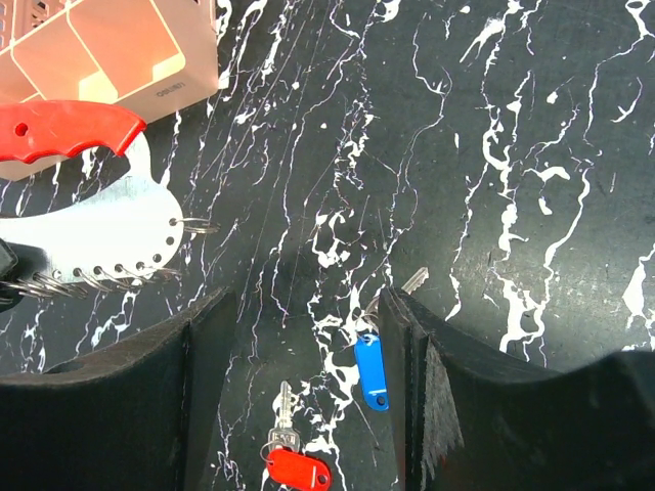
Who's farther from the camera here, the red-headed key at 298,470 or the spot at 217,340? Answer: The red-headed key at 298,470
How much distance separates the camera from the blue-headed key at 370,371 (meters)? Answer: Around 0.260 m
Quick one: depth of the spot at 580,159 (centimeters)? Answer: Around 23.1 cm
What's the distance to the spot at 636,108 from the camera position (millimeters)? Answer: Around 223 mm
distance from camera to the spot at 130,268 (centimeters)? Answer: Around 18.0 cm
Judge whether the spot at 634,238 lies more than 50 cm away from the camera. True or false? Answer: False
